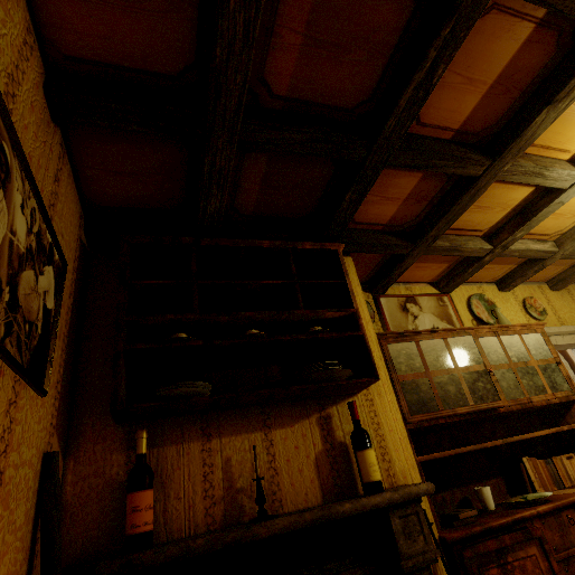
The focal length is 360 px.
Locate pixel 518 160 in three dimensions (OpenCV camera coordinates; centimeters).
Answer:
(147, -80, 221)

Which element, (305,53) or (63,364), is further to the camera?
(63,364)

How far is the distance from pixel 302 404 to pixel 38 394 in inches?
51.3

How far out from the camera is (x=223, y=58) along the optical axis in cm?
138

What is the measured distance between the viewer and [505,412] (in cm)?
265

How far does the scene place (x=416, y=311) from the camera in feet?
11.4

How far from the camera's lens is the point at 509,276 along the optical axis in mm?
3865

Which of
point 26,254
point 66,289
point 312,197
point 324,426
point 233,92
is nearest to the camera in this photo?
point 26,254

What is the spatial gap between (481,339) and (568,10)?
222 cm

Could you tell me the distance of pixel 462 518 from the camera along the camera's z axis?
2.12m

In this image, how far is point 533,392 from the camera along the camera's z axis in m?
2.79

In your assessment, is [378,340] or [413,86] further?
[378,340]

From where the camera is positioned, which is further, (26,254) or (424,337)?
(424,337)

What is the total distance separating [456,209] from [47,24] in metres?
2.41

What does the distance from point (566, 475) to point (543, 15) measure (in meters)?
3.06

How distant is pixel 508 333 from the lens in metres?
3.03

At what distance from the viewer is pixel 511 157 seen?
2115 millimetres

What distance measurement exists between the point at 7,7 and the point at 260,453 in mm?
2027

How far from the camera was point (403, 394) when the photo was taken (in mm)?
2450

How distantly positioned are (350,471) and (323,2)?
2.23 meters

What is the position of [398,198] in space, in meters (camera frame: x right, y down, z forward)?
(0.78, -0.62, 2.47)

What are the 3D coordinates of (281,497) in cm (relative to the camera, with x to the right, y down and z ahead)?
(-3, 107, 184)

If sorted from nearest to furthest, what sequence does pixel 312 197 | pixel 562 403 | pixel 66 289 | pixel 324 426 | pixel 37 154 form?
pixel 37 154
pixel 66 289
pixel 324 426
pixel 312 197
pixel 562 403
